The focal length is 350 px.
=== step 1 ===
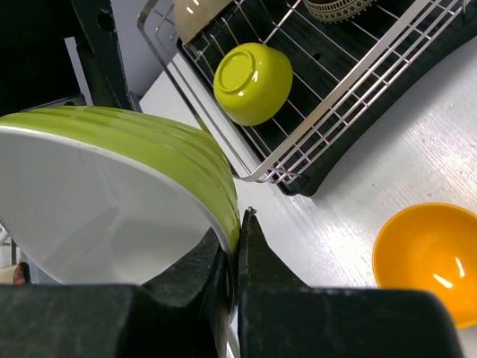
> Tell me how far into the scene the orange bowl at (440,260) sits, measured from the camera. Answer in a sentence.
From the lens, the orange bowl at (440,260) is about 13.3 inches away.
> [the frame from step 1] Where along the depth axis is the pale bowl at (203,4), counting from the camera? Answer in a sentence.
The camera depth at the pale bowl at (203,4) is 19.1 inches.
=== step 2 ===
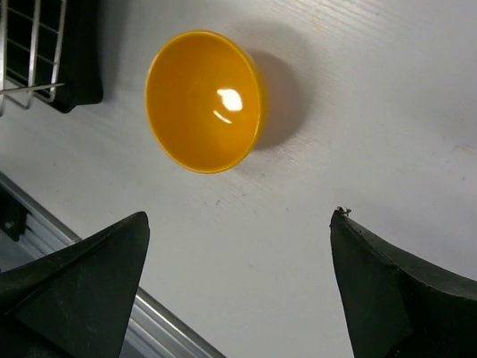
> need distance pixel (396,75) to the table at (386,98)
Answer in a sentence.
A string stretched from pixel (396,75) to the table at (386,98) would measure 0.7 inches.
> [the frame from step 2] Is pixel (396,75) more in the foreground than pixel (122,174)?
Yes.
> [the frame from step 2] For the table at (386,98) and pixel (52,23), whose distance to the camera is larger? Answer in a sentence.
Between the table at (386,98) and pixel (52,23), the object deeper in the scene is pixel (52,23).
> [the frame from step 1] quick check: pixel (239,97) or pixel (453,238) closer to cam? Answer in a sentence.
Comparing pixel (239,97) and pixel (453,238), the smaller distance from the camera belongs to pixel (453,238).
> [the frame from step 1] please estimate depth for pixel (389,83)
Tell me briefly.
The range from the camera to pixel (389,83) is 14.5 inches.
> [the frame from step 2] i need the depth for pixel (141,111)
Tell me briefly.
In camera coordinates, pixel (141,111) has a depth of 15.2 inches.
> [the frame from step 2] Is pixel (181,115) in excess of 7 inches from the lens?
Yes.
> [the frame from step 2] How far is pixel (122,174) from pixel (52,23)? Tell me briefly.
The distance of pixel (122,174) from pixel (52,23) is about 6.8 inches.
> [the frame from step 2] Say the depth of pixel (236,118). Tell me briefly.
The camera depth at pixel (236,118) is 12.4 inches.
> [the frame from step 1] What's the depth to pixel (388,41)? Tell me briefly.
Pixel (388,41) has a depth from the camera of 11.6 inches.
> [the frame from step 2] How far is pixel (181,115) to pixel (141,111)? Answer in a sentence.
Measured point to point, pixel (181,115) and pixel (141,111) are 3.5 inches apart.
